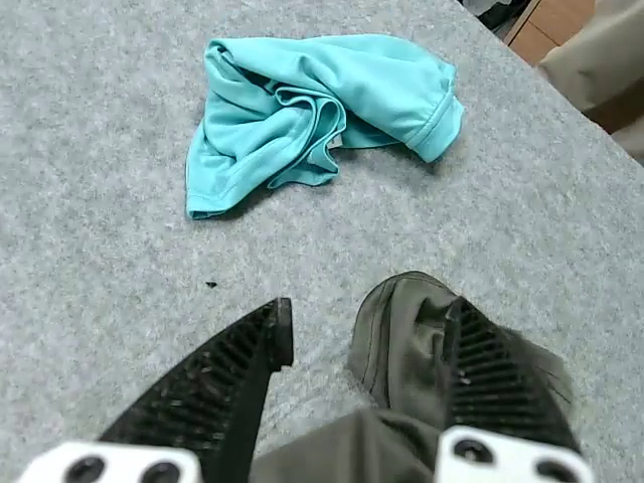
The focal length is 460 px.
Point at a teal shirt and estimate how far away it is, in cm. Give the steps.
Position in the image: (313, 100)
Edge pixels: (197, 129), (460, 122)
Span in pixels = sqrt((460 - 197)**2 + (129 - 122)**2) = 263 px
Real span ~ 18.6 cm
Distance from the camera = focal length * real span / span in pixels = 460 * 18.6 / 263 = 32.5 cm
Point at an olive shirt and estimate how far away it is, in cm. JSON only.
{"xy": [413, 332], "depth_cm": 25.9}
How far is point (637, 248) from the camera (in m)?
0.349
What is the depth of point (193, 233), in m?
0.298
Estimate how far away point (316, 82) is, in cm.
30.9
